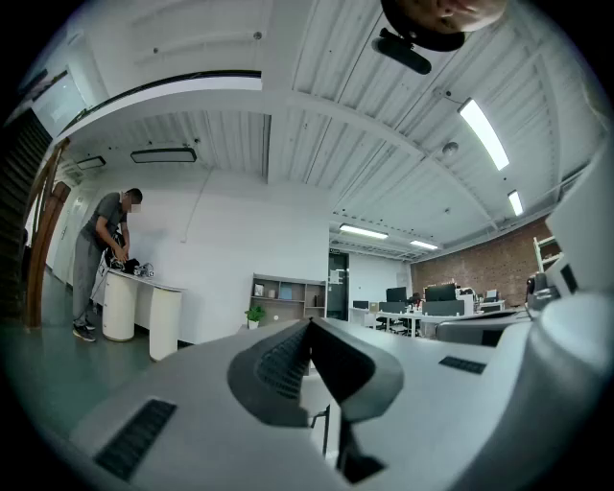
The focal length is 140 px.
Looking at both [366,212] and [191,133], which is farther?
[366,212]

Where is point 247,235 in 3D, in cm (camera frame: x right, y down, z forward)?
(-76.5, -14.9, 181.2)

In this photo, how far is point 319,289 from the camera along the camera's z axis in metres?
1.84

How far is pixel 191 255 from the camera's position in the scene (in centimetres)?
154.3

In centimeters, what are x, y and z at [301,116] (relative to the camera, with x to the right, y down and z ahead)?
(-5.2, -146.2, 129.3)

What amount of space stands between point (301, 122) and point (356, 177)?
3.867 feet

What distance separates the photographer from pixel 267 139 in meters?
1.60

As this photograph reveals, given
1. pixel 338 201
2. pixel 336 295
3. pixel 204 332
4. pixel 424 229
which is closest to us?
pixel 204 332

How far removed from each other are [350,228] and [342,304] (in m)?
2.96

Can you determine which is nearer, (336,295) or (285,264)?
(285,264)

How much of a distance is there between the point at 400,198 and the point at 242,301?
307.4 centimetres

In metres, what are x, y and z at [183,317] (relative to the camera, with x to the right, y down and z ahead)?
(-1.445, 0.840, 1.297)

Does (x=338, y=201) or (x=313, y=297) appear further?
(x=338, y=201)

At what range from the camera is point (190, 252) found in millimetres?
1547

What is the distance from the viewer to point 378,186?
220.1 centimetres

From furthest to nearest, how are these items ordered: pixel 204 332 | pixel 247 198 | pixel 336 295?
pixel 336 295 → pixel 247 198 → pixel 204 332

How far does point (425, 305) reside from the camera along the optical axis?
6.925 ft

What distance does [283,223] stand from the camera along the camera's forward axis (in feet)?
6.53

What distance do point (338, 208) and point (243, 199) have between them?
1.89 m

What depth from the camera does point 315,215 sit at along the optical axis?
2168 mm

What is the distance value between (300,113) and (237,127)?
0.81 meters

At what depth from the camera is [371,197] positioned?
8.110ft

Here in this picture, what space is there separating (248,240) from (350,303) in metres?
4.05
